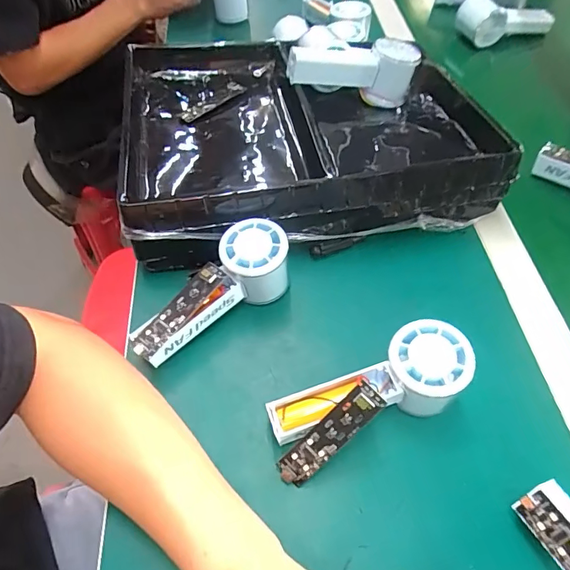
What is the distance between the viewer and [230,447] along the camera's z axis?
33.3 centimetres

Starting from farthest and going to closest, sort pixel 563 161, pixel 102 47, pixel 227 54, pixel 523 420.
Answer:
pixel 102 47 > pixel 227 54 > pixel 563 161 > pixel 523 420

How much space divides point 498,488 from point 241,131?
0.413 m

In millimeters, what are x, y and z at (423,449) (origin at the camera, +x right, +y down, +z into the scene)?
(105, 124, 328)

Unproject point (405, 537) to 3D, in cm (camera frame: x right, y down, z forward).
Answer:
(8.2, 17.2, 29.8)

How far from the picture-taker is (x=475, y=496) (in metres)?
0.312

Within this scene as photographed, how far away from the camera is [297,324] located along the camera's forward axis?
1.282 feet

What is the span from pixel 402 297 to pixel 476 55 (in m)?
0.522

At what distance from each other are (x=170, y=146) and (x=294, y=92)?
147mm

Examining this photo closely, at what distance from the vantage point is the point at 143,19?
2.407 feet

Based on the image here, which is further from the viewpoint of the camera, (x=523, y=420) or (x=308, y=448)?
(x=523, y=420)

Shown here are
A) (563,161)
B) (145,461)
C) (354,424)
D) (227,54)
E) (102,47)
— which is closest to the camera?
(145,461)

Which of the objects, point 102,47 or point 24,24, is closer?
point 24,24

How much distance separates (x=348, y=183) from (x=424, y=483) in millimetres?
247

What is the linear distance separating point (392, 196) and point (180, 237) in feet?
0.645

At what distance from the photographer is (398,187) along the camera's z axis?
0.400 meters

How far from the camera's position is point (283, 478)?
12.40 inches

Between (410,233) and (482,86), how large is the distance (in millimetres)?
452

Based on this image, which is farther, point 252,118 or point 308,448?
point 252,118

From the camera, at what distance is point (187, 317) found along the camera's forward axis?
34.5 centimetres

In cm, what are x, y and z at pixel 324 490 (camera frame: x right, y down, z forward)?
(2.9, 14.8, 31.3)

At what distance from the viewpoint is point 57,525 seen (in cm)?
45.6

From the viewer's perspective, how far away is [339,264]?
1.395 feet
